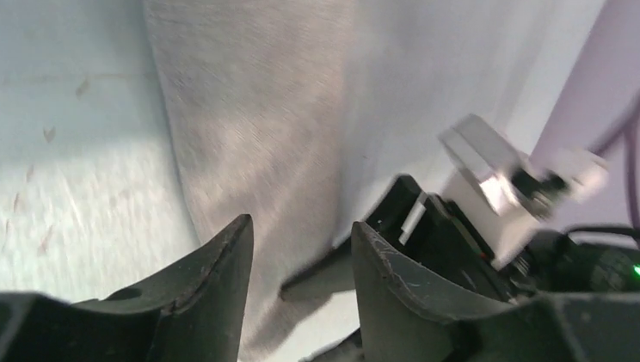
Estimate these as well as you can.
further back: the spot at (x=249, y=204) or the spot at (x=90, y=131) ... spot at (x=249, y=204)
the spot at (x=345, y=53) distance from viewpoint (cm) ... 21.0
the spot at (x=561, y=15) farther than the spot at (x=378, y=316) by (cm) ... 36.7
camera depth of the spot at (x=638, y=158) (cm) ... 64.0
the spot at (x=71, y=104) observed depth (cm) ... 12.2
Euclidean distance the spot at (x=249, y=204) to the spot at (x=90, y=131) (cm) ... 8.8
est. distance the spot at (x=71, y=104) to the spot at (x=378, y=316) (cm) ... 12.0
